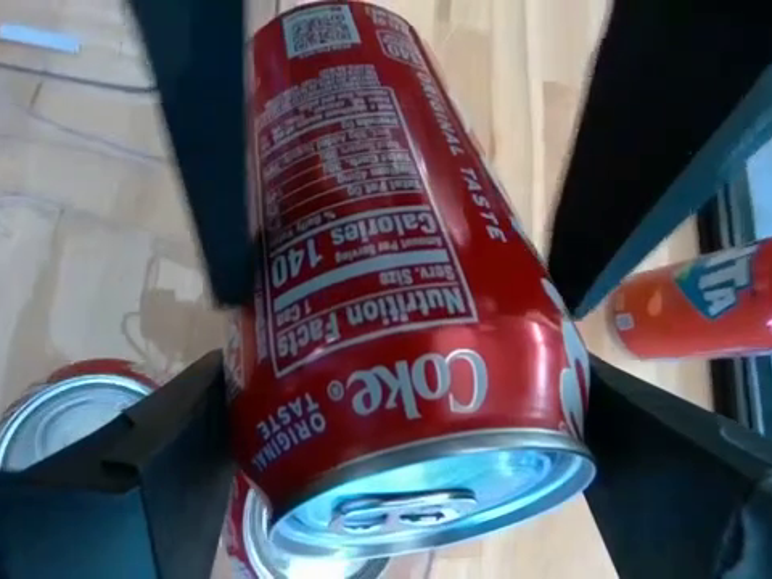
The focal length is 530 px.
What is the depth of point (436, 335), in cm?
7.5
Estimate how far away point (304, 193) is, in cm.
9.1
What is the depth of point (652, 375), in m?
0.387
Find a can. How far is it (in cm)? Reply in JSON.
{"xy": [759, 298], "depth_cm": 28.7}
